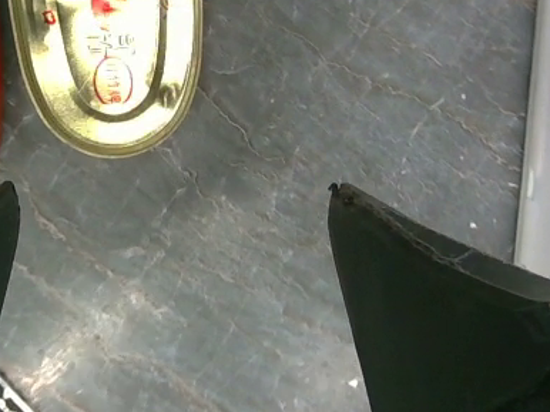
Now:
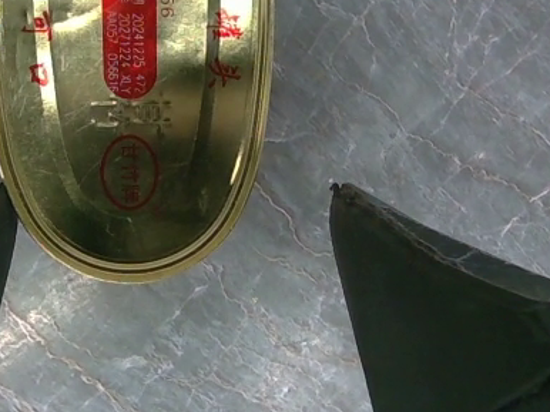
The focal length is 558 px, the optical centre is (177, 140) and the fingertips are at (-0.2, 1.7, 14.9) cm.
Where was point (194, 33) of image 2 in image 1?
out of view
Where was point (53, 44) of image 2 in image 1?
out of view
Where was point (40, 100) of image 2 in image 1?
[50, 35]
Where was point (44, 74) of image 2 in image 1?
[52, 17]
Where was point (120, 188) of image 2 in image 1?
[107, 93]
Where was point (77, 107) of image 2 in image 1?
[76, 38]
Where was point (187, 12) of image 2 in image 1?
out of view
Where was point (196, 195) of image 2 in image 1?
[159, 94]
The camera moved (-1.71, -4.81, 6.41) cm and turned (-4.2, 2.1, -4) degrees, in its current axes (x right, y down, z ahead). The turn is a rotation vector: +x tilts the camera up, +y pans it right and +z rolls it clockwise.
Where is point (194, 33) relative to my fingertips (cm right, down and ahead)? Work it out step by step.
Match in image 1: out of view, so can't triangulate
Estimated depth ≈ 14.1 cm
Right of the camera = (x - centre x) × depth / focal length = (194 - 177) × 14.1 / 558 = 0.4 cm
Down from the camera = (y - centre y) × depth / focal length = (33 - 140) × 14.1 / 558 = -2.7 cm
Offset = (right, down, depth) - fingertips = (0.4, -2.7, 14.1) - (-0.2, 1.7, 14.9) = (0.6, -4.4, -0.8) cm
Between the fingers? no
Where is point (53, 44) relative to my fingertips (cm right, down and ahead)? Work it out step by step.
Match in image 1: out of view, so can't triangulate
Estimated depth ≈ 13.9 cm
Right of the camera = (x - centre x) × depth / focal length = (53 - 177) × 13.9 / 558 = -3.1 cm
Down from the camera = (y - centre y) × depth / focal length = (44 - 140) × 13.9 / 558 = -2.4 cm
Offset = (right, down, depth) - fingertips = (-3.1, -2.4, 13.9) - (-0.2, 1.7, 14.9) = (-2.9, -4.1, -1.0) cm
Between the fingers? no
